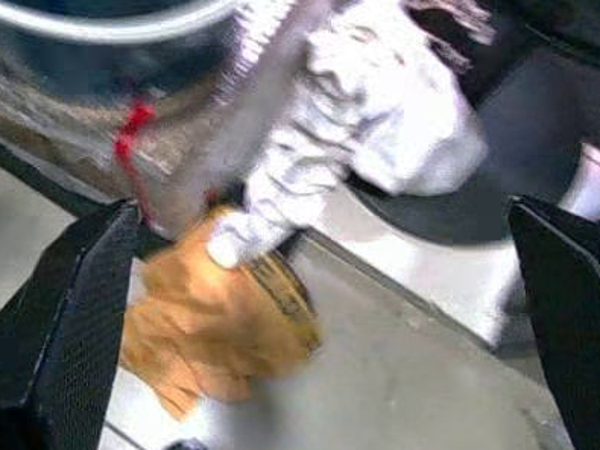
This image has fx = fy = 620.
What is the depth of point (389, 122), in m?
0.614
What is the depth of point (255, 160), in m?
0.665
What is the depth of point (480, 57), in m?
0.676
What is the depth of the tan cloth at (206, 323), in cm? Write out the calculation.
Real size ~ 19.6 cm
Edge pixels: (136, 375), (287, 265)
Size in the image = sqrt((287 - 136)**2 + (375 - 265)**2) = 187 px
Depth = focal length * real size / size in the image = 620 * 19.6 / 187 = 65.0 cm
